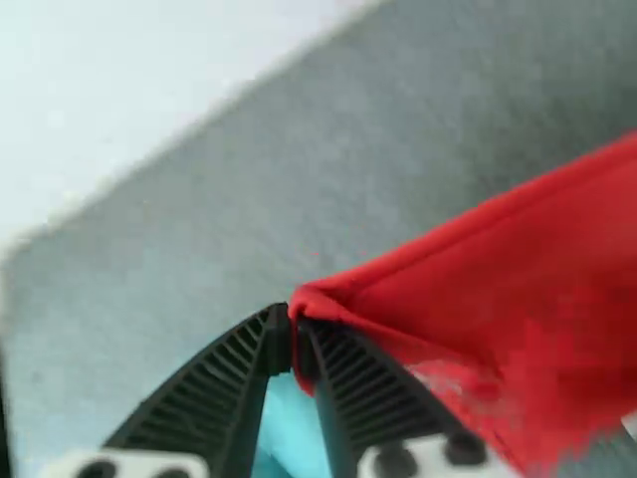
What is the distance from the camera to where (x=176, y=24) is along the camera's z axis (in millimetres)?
382

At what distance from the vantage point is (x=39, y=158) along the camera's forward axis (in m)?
0.456

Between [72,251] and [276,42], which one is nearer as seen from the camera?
[276,42]

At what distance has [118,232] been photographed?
0.478 meters

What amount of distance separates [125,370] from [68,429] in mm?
88

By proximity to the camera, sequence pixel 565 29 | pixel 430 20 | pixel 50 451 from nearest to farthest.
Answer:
1. pixel 565 29
2. pixel 430 20
3. pixel 50 451

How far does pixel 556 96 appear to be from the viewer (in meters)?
0.328

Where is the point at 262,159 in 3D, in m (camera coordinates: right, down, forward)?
(-0.051, -0.075, 0.424)

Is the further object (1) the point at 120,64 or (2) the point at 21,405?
(2) the point at 21,405

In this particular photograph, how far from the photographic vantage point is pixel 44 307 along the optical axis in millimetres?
496

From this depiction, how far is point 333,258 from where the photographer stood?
14.49 inches

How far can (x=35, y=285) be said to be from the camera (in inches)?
20.09

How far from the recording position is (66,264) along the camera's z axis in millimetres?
498

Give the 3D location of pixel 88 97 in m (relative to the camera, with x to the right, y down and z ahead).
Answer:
(-0.209, -0.130, 0.413)

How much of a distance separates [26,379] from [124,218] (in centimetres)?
20.2

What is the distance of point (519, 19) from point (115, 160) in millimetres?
403

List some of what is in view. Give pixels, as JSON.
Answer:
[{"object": "red shirt", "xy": [498, 299]}]

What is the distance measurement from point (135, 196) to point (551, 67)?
0.405 metres
